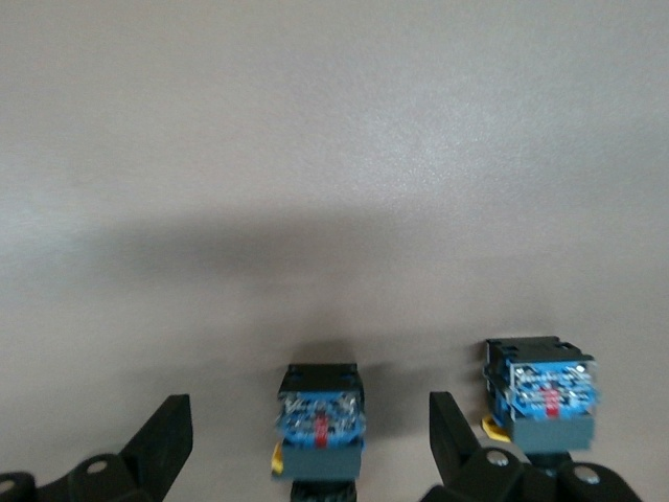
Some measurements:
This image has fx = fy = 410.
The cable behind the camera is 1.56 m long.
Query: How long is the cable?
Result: 1.56 m
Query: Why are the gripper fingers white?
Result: They aren't white; the gripper fingers are black.
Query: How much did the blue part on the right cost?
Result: I can't tell its price from the photo.
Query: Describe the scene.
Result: Two small blocky parts with clear blue sections, black ends and red and yellow details are near the bottom of a plain grey surface. Black gripper fingers reach in from the bottom edge, and soft shadows fall across the surface.
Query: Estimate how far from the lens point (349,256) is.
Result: 0.177 m
